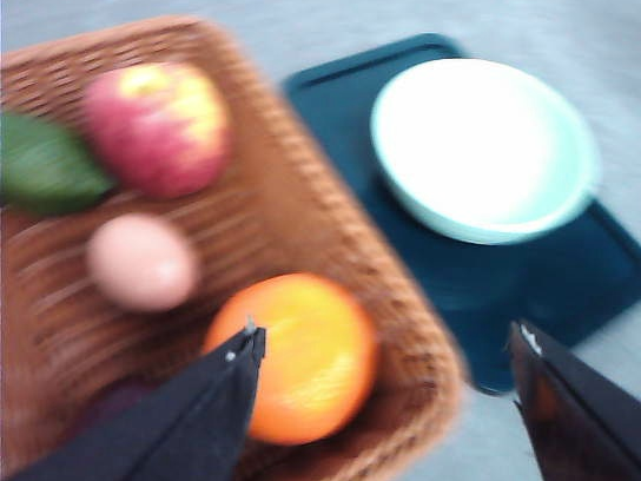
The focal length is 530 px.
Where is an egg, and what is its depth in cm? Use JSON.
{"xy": [143, 263], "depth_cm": 26.7}
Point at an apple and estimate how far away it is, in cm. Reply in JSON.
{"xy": [158, 123], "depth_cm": 28.0}
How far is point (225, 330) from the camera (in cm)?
24.4
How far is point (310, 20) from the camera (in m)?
0.46
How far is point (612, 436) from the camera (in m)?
0.08
